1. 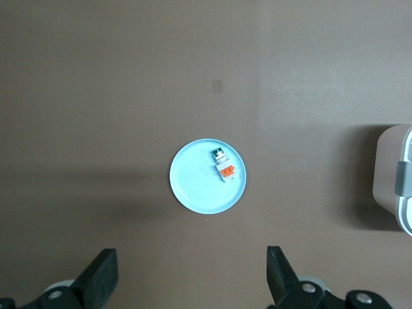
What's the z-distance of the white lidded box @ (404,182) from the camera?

460 millimetres.

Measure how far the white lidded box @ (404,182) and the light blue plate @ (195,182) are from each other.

427 millimetres.

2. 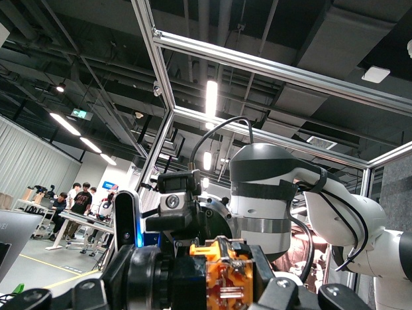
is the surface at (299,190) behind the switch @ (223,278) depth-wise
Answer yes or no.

Yes.

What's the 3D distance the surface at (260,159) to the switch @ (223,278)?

268 millimetres.

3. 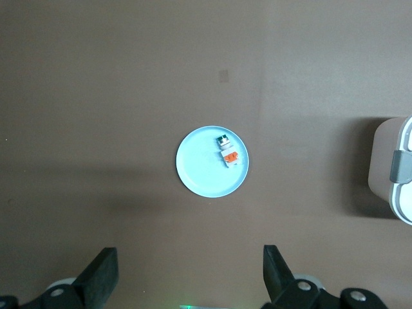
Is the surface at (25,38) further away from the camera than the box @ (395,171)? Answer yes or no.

Yes.

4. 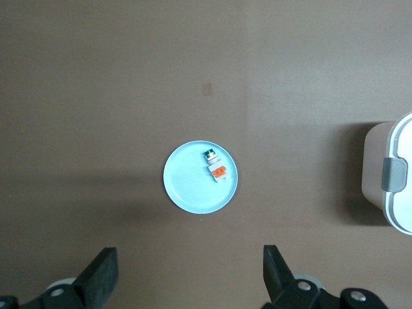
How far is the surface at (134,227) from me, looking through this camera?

654 millimetres.

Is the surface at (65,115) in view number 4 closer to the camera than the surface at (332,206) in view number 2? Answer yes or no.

No.

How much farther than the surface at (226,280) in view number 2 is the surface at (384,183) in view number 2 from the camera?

1418 millimetres.

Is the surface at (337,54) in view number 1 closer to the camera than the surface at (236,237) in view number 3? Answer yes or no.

Yes.

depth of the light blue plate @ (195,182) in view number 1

628 millimetres.

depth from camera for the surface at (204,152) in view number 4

616 millimetres.

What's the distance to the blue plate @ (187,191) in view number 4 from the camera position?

631 millimetres.

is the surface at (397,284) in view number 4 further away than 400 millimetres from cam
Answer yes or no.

Yes.

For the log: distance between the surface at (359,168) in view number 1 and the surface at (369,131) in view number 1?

89 millimetres.

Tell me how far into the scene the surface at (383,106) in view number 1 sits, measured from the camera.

579 millimetres.

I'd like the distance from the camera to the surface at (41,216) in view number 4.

665 millimetres.

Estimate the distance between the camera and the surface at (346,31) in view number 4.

568 millimetres.

